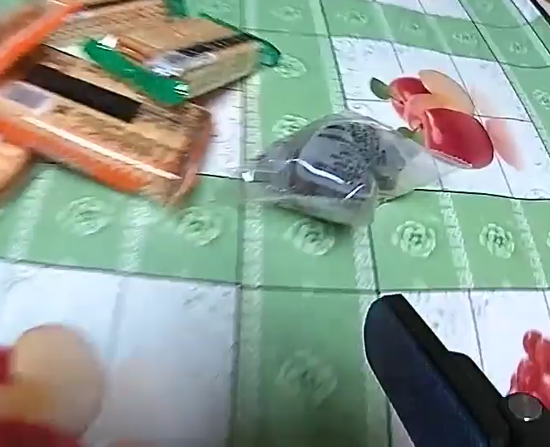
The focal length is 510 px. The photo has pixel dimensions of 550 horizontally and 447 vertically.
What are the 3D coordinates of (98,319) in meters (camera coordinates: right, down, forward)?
(-0.066, 0.038, 0.187)

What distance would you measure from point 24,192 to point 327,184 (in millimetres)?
136

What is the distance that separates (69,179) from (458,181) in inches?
7.90

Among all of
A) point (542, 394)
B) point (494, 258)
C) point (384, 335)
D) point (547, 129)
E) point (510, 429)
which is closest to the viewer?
point (510, 429)

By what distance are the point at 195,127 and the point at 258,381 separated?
11.6 cm

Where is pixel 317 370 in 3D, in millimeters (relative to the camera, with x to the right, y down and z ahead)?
(18, 57, 192)

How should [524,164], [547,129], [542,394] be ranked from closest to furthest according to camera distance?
[542,394]
[524,164]
[547,129]

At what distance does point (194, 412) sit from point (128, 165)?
0.104 metres

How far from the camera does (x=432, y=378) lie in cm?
9.2

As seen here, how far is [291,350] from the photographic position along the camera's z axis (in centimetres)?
19.6

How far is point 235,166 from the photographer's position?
0.814 feet

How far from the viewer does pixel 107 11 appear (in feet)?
0.924

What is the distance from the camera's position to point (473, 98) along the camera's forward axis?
31.9 cm

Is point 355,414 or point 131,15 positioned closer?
point 355,414

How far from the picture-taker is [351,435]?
0.588 ft

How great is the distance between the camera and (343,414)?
0.184 m

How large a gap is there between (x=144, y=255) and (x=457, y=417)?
0.155 metres

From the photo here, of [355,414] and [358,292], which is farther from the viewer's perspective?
[358,292]

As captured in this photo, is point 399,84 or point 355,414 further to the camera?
point 399,84

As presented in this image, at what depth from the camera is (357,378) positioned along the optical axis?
0.193 m

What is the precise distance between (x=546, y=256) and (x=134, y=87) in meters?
0.229

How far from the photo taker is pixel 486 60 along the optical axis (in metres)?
0.353

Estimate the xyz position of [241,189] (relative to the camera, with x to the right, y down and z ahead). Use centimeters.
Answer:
(-1.6, -1.6, 24.0)
